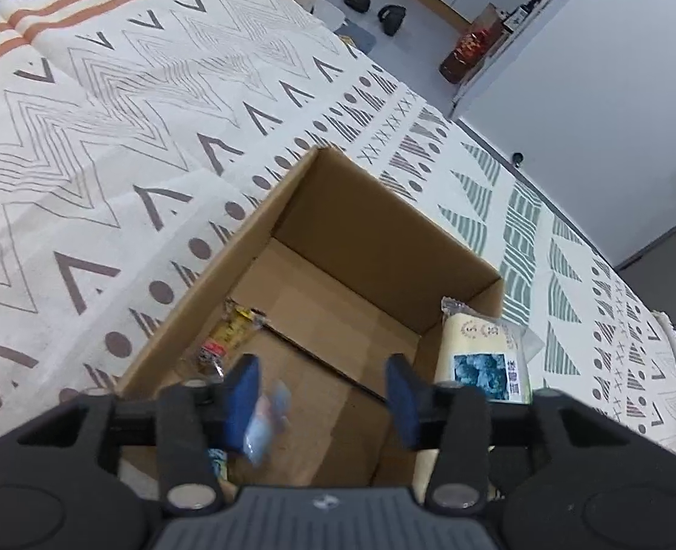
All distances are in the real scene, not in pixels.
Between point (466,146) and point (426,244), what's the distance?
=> Around 35.9 cm.
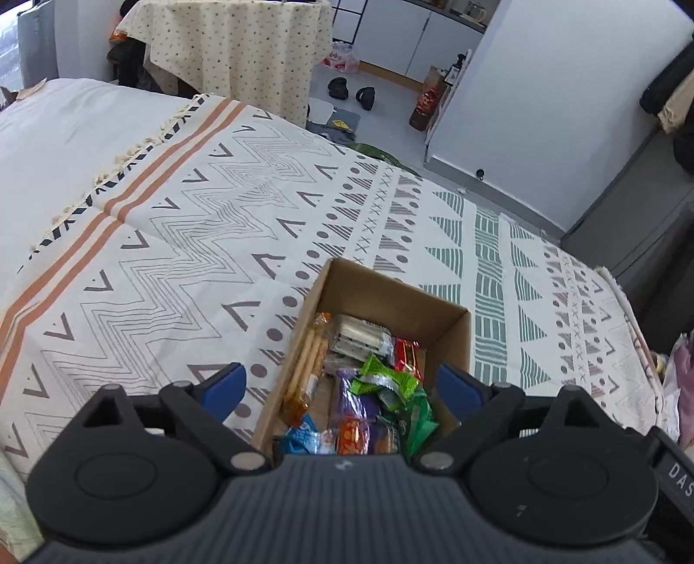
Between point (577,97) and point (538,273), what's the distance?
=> Around 112.1 cm.
